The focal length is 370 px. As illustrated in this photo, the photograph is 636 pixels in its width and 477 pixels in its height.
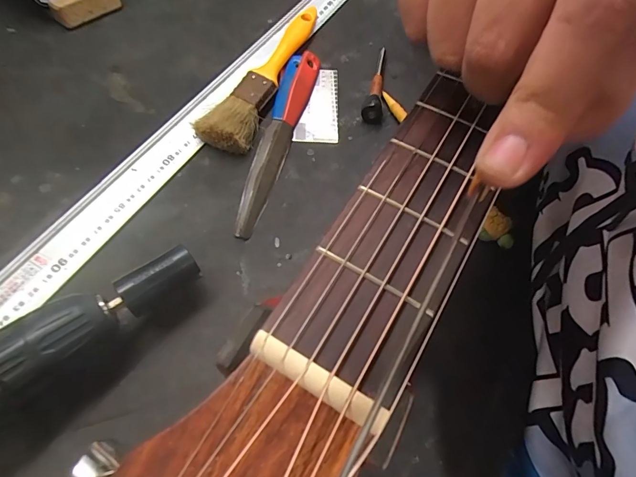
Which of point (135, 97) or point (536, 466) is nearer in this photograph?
point (536, 466)

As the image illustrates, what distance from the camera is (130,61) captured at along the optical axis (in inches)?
12.70

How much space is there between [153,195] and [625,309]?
0.266 metres

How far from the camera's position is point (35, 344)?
0.164 m

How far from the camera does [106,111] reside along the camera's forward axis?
30.0 cm

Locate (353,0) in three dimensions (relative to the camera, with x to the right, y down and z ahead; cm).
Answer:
(3.8, -25.6, 39.3)

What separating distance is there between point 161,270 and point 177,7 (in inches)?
12.43

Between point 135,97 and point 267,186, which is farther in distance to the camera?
point 135,97

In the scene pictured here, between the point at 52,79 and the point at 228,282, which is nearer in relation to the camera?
the point at 228,282

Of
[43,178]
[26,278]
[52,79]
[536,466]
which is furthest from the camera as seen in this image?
[52,79]

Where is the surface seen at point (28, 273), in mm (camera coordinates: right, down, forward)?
(-175, 21, 221)

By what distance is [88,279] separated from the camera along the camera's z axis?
224 mm

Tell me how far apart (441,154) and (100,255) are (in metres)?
0.210

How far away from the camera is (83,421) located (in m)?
0.188

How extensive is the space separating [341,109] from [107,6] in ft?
0.827

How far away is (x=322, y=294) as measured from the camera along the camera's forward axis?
0.114m

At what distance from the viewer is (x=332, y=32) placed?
0.368 meters

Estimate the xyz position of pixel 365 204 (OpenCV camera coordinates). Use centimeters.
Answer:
(1.7, -1.2, 13.1)

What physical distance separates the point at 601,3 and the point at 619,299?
105mm

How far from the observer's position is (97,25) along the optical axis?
34.7cm

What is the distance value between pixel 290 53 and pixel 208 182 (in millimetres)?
151

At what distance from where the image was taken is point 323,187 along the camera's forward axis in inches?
10.63

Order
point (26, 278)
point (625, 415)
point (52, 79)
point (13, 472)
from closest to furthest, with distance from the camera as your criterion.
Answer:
1. point (625, 415)
2. point (13, 472)
3. point (26, 278)
4. point (52, 79)
